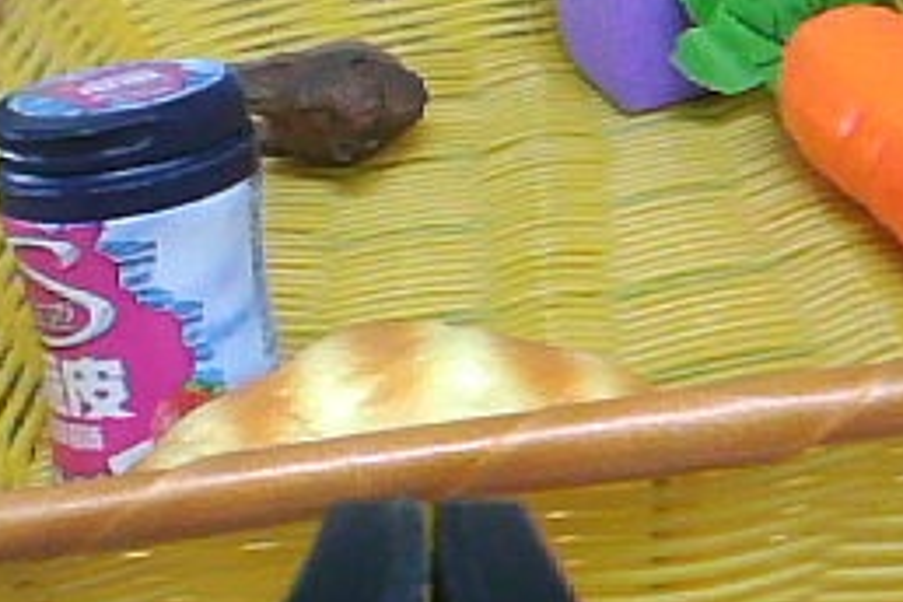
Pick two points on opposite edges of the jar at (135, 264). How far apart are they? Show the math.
Physical size ≈ 4.0 cm
Endpoints: (27, 286), (260, 240)
Apparent size = √((260 - 27)² + (286 - 240)²) = 237 px
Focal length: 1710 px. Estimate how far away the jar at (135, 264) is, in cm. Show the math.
Distance = focal length · physical size / apparent size = 1710 · 4.0 / 237 = 28.9 cm
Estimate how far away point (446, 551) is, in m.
0.104
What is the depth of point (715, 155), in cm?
43.3
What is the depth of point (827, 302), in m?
0.357
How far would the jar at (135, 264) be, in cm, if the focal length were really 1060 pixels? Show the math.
Distance = focal length · physical size / apparent size = 1060 · 4.0 / 237 = 17.9 cm
